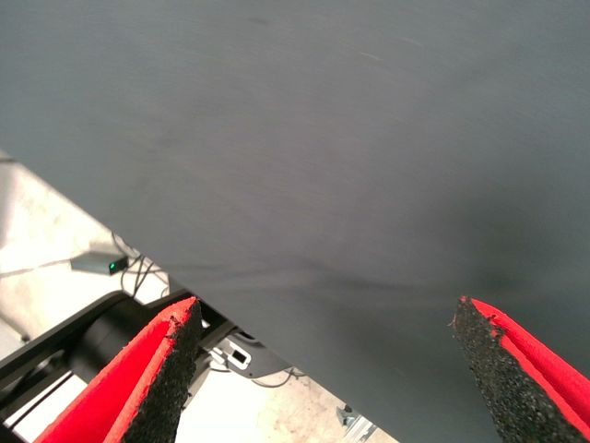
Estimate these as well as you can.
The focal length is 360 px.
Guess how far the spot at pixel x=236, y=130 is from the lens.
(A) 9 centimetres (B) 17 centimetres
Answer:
(B) 17 centimetres
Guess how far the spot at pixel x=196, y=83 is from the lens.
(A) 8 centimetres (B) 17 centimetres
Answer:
(B) 17 centimetres
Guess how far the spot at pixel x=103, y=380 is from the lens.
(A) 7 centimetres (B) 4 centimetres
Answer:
(A) 7 centimetres
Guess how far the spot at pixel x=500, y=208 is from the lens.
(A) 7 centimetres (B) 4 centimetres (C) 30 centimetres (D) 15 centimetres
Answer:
(D) 15 centimetres
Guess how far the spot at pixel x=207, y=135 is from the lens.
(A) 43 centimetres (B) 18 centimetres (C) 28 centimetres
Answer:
(B) 18 centimetres
